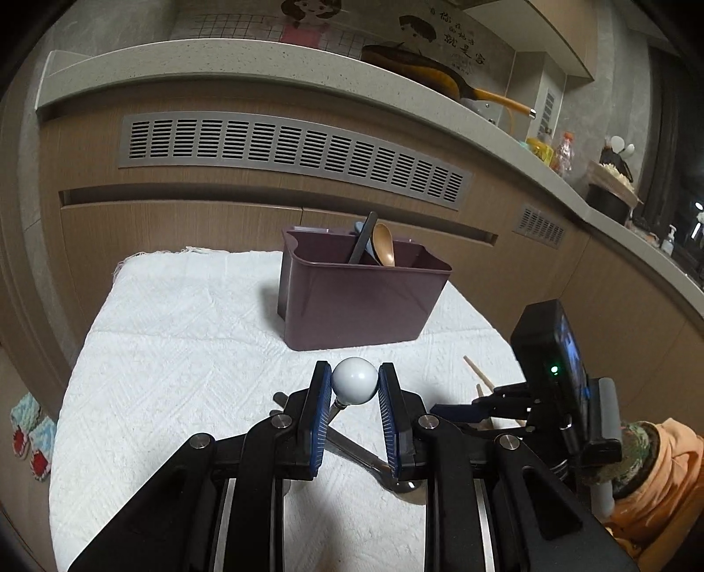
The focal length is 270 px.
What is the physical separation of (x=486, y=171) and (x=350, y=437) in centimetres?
50.9

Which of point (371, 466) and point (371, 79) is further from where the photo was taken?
point (371, 79)

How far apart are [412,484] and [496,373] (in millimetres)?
218

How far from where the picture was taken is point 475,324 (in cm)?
42.2

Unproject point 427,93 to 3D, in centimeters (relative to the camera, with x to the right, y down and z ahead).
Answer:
(11.2, -30.5, 30.8)

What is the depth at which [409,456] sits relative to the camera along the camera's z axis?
0.07 m

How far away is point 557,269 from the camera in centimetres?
72.6

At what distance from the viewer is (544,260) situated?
67.1cm

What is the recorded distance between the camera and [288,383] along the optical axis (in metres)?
0.24

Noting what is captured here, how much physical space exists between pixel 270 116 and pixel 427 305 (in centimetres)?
32.4

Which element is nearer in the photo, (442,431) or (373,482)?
(442,431)

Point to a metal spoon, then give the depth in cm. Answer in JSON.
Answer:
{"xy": [361, 455], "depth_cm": 19.4}

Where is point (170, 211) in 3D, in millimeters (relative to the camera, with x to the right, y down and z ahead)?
(-270, -127, 321)

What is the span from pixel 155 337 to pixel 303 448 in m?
0.25

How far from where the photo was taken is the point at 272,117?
0.970ft

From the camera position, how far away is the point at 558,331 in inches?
4.51

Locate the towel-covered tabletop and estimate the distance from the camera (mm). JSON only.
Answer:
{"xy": [176, 352], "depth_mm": 223}

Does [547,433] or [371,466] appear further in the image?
[371,466]

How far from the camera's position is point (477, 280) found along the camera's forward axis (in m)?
0.61
